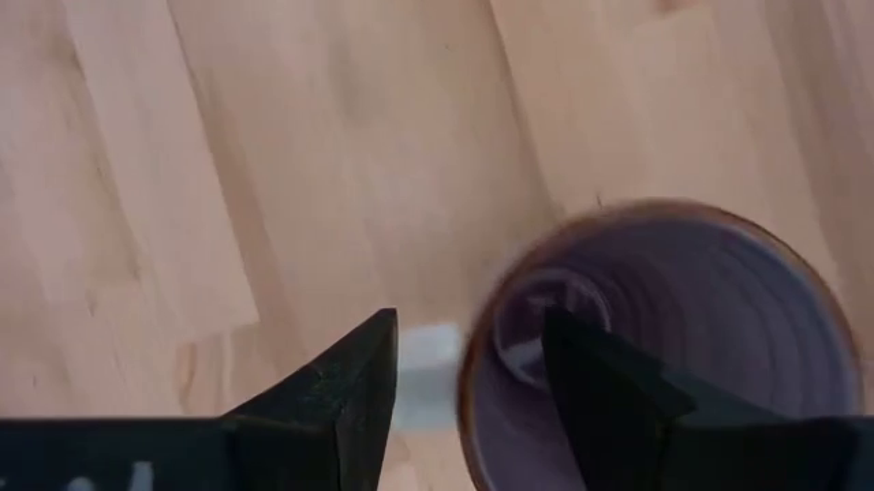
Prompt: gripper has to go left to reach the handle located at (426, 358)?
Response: yes

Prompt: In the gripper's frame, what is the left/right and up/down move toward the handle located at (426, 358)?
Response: 0.5 inches to the left, then 2.3 inches down

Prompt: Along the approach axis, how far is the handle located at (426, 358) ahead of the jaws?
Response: about 2.8 inches

